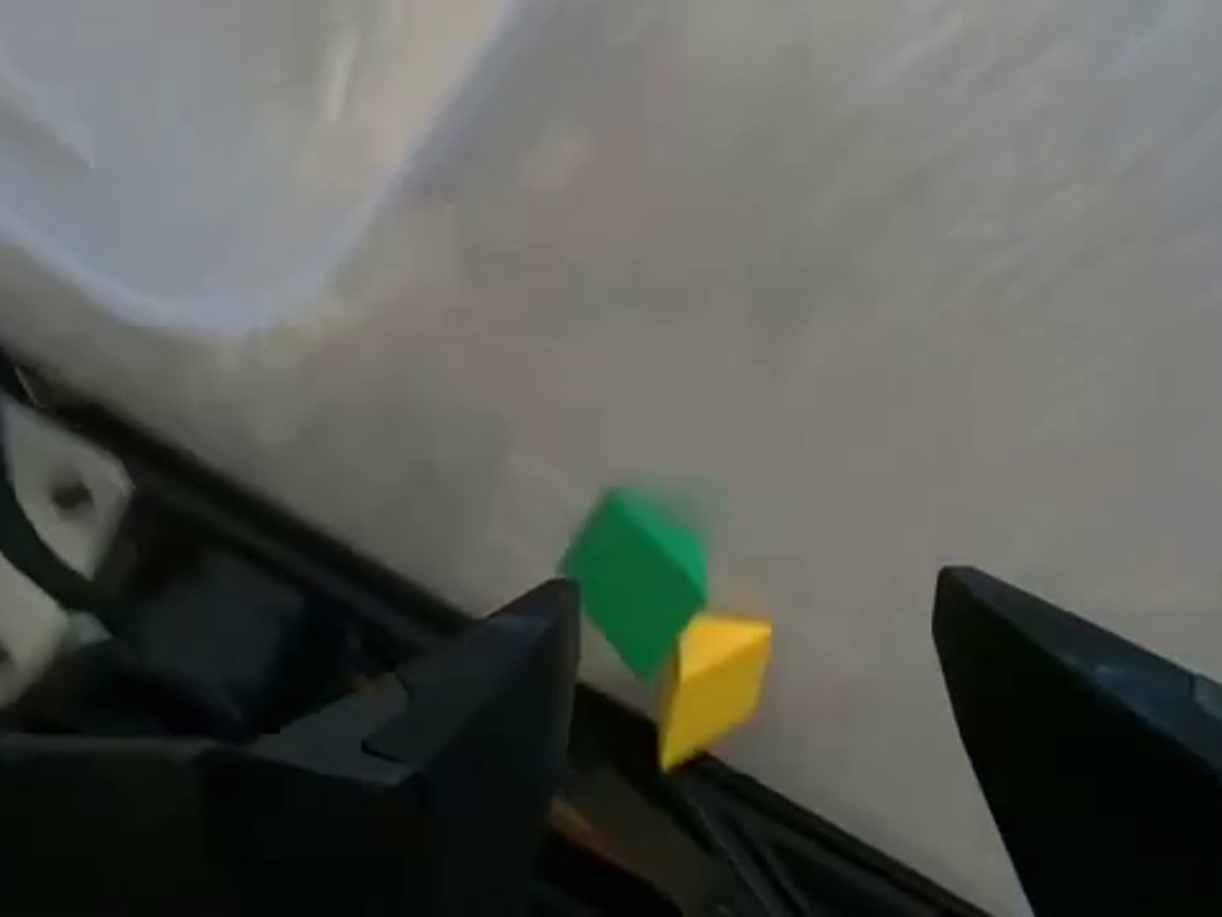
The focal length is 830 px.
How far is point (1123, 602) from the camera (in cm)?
23.3
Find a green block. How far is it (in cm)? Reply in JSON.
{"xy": [637, 569], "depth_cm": 21.3}
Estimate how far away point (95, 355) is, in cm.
19.5
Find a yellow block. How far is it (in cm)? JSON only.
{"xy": [724, 653], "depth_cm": 21.8}
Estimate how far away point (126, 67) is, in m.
0.171
